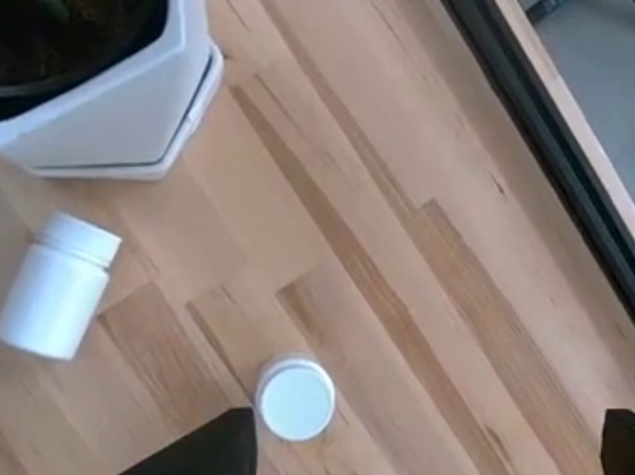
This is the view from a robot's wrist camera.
1. Which way must the camera pan, right or left, for the plant pot at (101, 123) to arrive at the middle of the frame? Return JSON.
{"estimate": "left"}
2. After spinning the image half a turn, is the plant pot at (101, 123) on the right-hand side? Return JSON.
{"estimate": "yes"}
3. Which side should I shove the bottle at (55, 294) from, left or right, so it slides out of the frame across the more distant side edge? Return JSON.
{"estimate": "left"}
